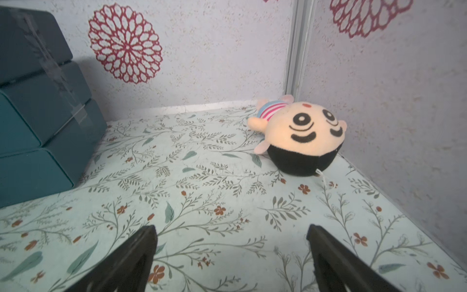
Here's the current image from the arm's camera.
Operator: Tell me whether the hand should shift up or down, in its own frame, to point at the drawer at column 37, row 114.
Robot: up
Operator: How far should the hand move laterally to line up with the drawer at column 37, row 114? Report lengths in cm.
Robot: left by 26.2
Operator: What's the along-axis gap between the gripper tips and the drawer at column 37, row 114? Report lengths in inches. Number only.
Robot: 5.8
